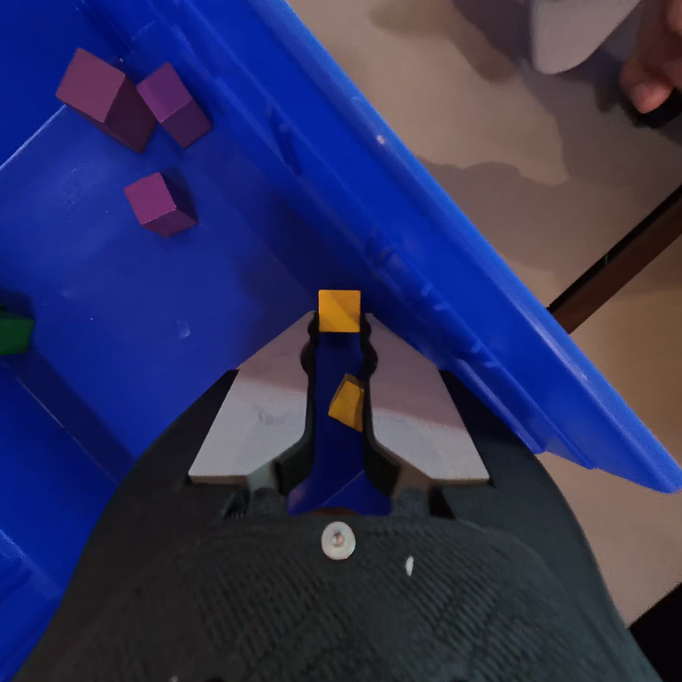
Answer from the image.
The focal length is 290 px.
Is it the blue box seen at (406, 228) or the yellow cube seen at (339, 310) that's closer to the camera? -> blue box
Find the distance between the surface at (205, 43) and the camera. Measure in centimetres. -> 9.2
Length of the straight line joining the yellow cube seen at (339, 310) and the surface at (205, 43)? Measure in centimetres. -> 10.2
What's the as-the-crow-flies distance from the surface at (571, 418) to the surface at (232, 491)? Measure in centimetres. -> 8.7
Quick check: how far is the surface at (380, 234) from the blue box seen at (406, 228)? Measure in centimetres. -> 1.5
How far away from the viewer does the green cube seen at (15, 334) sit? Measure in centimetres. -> 15.4
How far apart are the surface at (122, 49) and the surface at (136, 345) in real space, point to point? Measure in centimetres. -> 15.7
